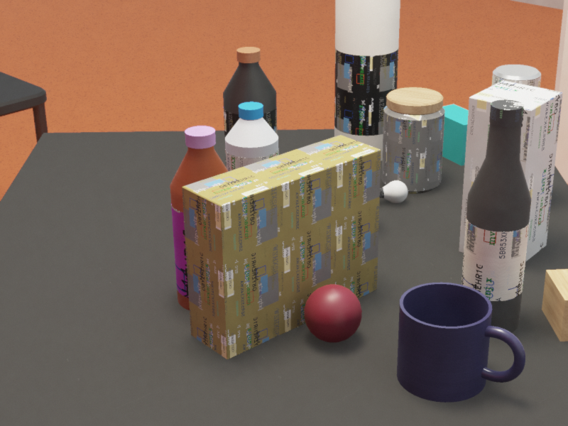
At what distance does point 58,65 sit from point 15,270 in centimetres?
307.8

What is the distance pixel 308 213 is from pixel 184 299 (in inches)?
6.79

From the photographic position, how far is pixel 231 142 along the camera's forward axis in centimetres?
121.9

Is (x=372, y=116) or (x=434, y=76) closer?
(x=372, y=116)

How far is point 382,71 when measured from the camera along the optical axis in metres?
1.362

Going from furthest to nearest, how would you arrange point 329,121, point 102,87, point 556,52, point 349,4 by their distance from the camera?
point 556,52 > point 102,87 > point 329,121 > point 349,4

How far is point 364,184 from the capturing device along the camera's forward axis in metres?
1.010

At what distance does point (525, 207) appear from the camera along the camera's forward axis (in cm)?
94.0

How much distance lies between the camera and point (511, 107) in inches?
35.94

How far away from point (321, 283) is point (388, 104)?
357mm

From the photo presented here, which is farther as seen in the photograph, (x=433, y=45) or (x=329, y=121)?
(x=433, y=45)

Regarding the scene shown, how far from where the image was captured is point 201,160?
38.81 inches

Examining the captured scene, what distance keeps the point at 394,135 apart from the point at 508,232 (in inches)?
14.44

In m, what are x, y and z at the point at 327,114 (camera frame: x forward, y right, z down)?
(3.477, 0.152, -0.343)

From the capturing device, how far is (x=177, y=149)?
1.470 metres

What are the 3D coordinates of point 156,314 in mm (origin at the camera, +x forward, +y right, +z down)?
(1038, -133, 105)

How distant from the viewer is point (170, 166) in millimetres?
1409
